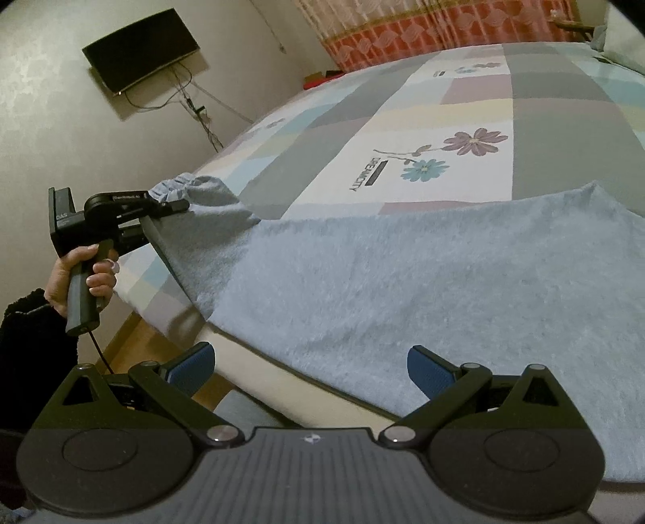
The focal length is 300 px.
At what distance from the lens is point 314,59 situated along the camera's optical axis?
2330 millimetres

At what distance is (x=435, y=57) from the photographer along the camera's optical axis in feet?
3.320

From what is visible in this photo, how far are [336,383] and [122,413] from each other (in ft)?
0.653

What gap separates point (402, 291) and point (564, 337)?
15.4 centimetres

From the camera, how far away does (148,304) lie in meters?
0.542

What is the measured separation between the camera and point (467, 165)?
14.28 inches

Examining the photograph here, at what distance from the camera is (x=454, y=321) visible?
223 mm

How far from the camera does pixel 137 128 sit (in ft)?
4.681

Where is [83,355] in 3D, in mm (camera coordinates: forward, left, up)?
(1356, 1347, -461)

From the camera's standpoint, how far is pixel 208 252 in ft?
1.375

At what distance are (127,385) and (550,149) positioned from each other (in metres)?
0.502

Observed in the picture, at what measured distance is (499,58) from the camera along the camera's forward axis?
675mm

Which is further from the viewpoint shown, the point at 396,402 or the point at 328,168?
the point at 328,168

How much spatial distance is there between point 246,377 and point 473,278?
239mm

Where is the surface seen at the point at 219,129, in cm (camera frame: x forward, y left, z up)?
(184.2, 63.5, 102.1)

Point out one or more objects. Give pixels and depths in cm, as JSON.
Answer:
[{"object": "bed", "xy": [444, 121], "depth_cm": 48.4}]

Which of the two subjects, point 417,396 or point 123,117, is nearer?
point 417,396

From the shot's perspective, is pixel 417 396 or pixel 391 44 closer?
pixel 417 396
